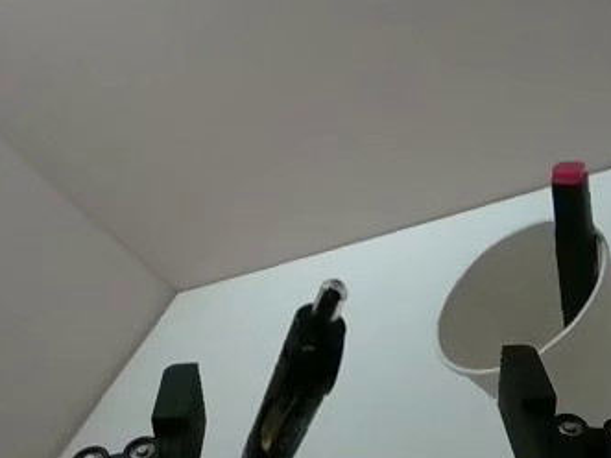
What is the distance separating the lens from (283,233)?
78.1 cm

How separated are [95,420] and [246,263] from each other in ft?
0.840

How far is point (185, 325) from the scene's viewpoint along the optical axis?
883mm

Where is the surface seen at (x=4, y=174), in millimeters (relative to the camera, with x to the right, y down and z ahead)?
(-352, -65, 860)

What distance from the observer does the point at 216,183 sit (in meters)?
0.763

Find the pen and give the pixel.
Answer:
[285, 405]

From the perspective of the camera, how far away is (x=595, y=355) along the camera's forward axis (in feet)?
0.933

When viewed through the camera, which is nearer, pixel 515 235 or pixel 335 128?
pixel 515 235

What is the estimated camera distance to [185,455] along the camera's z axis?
16.4cm

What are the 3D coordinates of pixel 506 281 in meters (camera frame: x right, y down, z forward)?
(0.097, 0.025, 0.349)

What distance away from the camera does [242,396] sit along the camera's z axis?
2.254 ft

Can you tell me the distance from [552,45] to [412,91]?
124mm

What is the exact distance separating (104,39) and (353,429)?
1.355 feet

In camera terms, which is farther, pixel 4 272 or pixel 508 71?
pixel 4 272

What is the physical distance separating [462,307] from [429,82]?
0.248m

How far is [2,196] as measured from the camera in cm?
85.6

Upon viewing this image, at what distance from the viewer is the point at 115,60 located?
2.256ft

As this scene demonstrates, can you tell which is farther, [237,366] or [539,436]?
[237,366]
